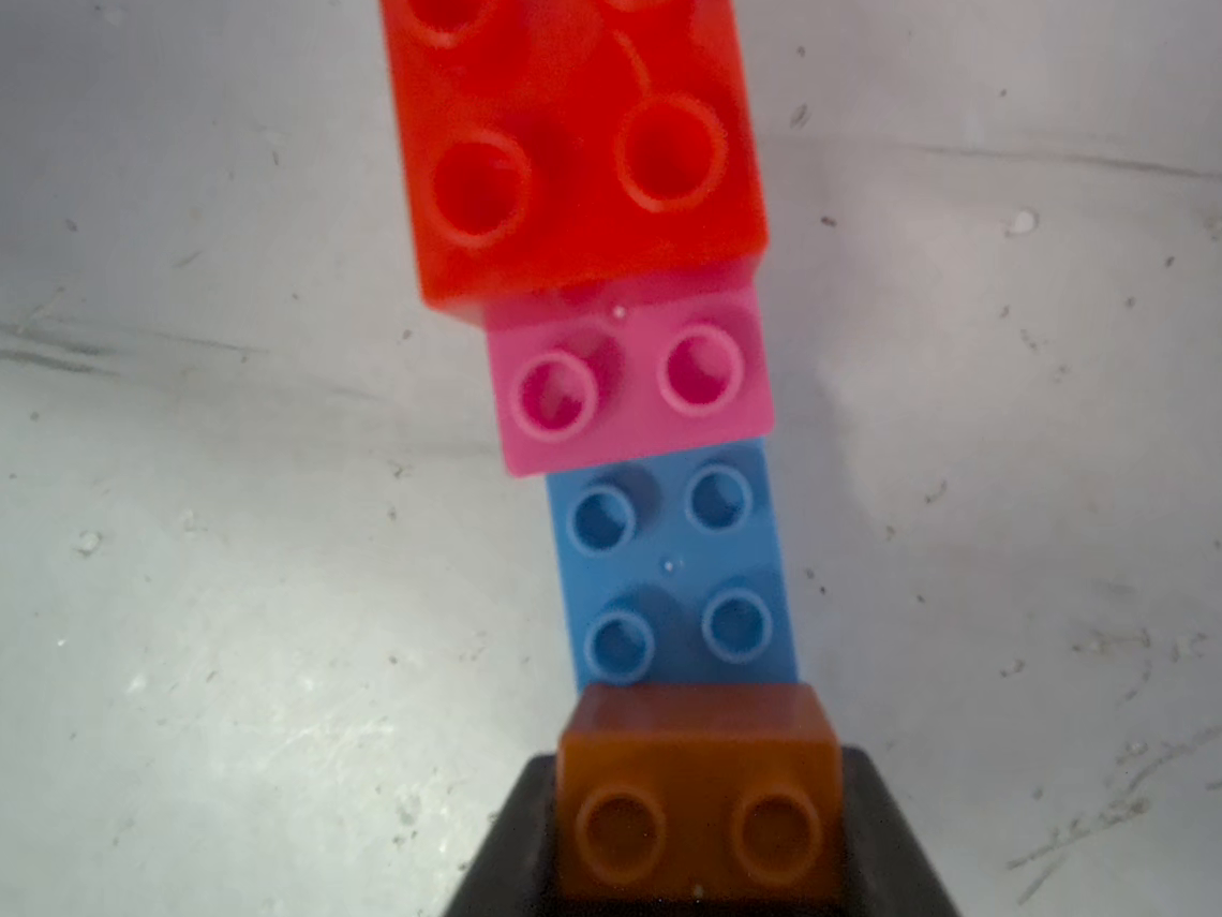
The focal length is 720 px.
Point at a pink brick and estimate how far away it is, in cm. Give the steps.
Position in the image: (628, 368)
Endpoints: (493, 393), (763, 346)
Apparent span = √((763 − 493)² + (393 − 346)²) = 274 px
Actual span ≈ 3.1 cm
Depth = focal length × actual span ÷ apparent span = 720 × 3.1 ÷ 274 = 8.1 cm
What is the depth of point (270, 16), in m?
0.123
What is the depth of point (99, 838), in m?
0.119
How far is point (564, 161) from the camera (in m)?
0.066
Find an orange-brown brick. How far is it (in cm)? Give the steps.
Position in the image: (699, 770)
Endpoints: (557, 792), (840, 792)
Apparent span = 840 − 557 = 283 px
Actual span ≈ 3.1 cm
Depth = focal length × actual span ÷ apparent span = 720 × 3.1 ÷ 283 = 7.9 cm
